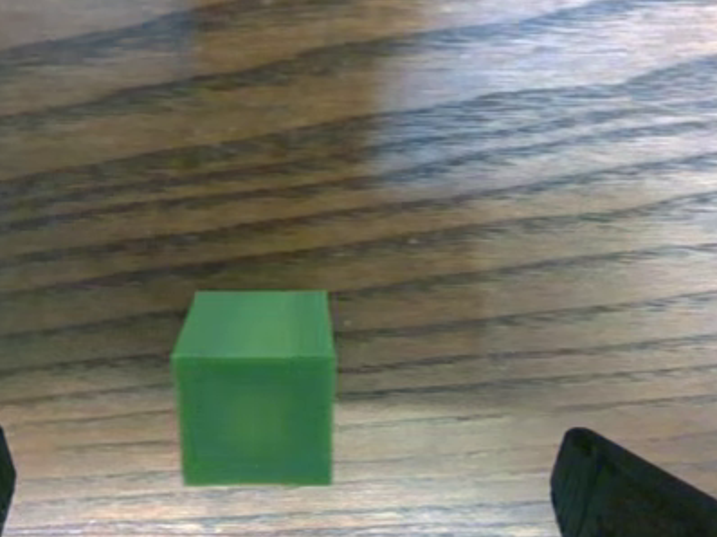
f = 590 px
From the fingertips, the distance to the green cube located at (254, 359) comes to 0.018 meters.
